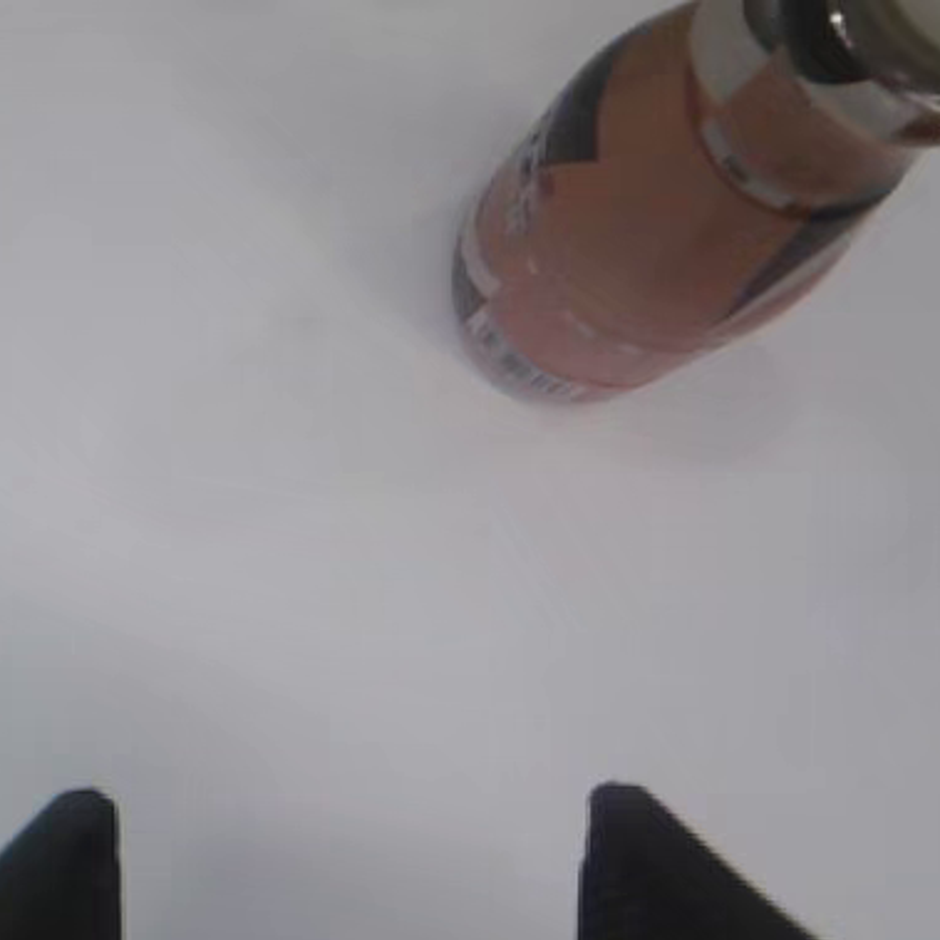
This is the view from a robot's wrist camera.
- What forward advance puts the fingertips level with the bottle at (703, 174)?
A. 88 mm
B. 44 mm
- A
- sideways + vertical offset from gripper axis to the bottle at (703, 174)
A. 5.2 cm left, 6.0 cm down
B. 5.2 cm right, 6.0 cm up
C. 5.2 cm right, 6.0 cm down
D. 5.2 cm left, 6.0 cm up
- B
